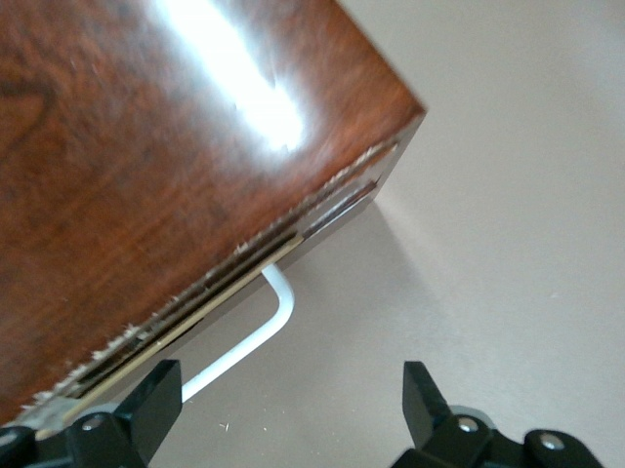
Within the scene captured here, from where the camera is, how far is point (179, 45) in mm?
151

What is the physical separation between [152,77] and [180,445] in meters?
0.330

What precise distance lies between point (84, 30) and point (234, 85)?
0.067 meters

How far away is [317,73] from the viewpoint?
14.8 centimetres

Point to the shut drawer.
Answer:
(227,293)

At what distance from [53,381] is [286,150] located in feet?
0.418

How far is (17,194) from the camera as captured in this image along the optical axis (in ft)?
0.491

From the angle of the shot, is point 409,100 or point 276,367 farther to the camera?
point 276,367

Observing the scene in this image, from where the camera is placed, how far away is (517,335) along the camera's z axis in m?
0.341

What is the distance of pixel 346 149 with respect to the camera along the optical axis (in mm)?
145

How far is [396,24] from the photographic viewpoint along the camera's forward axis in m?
0.367

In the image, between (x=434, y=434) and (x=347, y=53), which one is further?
(x=347, y=53)

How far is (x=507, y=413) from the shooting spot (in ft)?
1.105

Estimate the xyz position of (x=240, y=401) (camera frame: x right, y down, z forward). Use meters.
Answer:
(-0.069, 0.151, 0.349)

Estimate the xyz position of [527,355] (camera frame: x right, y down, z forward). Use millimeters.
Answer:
(192, 106, 339)

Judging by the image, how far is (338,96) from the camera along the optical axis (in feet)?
0.482

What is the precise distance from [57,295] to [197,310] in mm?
61
